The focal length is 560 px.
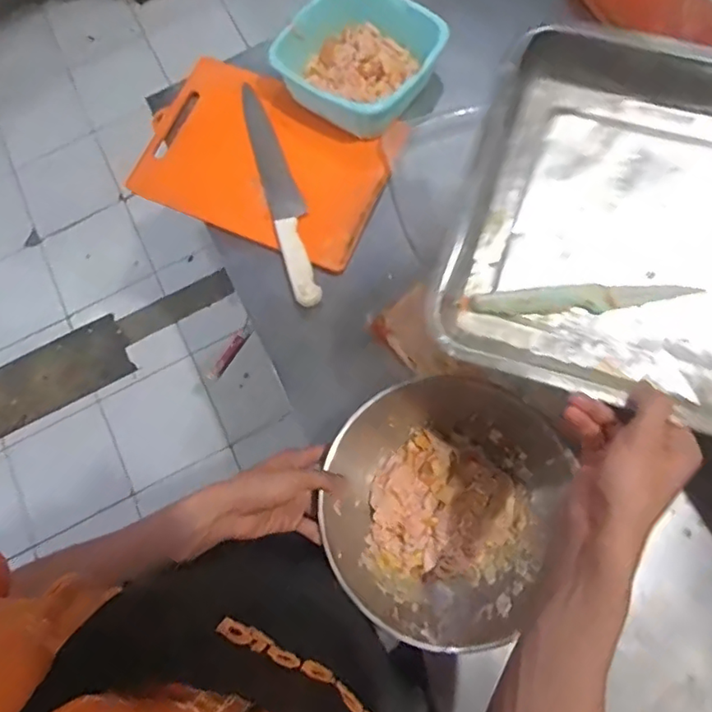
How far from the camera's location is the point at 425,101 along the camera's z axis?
2.730ft

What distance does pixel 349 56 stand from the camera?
817mm

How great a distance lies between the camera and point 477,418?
0.640m

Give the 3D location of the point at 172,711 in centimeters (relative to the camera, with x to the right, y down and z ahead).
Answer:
(-8.2, 15.8, 24.9)

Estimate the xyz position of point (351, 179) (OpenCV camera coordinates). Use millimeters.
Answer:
(-6, -251, 794)

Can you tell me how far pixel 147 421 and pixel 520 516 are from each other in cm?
129.8

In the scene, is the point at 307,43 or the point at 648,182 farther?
the point at 307,43

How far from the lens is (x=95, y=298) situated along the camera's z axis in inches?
68.90

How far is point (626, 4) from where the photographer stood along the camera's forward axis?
0.771 meters

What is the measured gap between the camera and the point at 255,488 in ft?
1.850

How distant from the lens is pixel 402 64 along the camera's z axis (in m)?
0.812

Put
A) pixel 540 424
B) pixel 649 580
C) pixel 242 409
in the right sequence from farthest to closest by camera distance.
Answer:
1. pixel 242 409
2. pixel 649 580
3. pixel 540 424

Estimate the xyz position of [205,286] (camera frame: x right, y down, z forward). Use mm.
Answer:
(-456, -211, 1698)

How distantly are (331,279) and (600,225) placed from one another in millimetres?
355

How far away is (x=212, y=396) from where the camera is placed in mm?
1608

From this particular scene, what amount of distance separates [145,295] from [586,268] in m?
1.511

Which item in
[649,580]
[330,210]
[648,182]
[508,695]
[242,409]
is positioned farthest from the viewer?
[242,409]

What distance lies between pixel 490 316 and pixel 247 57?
2.128ft

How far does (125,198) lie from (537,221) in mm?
1665

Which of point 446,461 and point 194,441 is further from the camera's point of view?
point 194,441

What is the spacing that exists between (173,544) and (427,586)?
11.23 inches

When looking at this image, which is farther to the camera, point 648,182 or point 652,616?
point 652,616

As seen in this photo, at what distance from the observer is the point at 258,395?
1.565m
